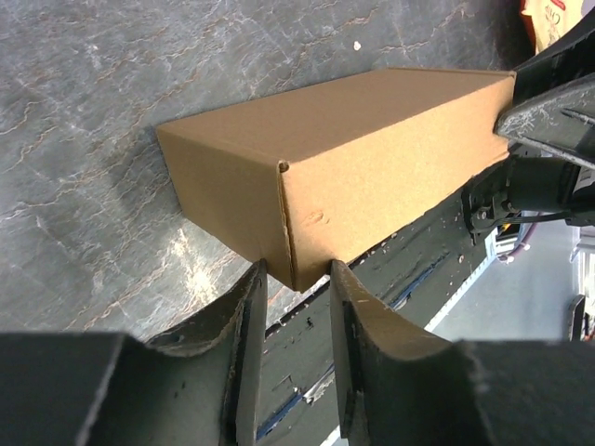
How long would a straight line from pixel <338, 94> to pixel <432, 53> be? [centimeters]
About 17.6 centimeters apart.

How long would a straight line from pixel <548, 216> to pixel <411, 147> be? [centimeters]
About 33.7 centimeters apart.

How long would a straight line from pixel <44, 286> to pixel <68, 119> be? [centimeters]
About 7.4 centimeters apart.

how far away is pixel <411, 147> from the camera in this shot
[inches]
Roughly 6.2 inches.

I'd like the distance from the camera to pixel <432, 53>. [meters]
0.322 meters or so.

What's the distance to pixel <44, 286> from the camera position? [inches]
6.3 inches.

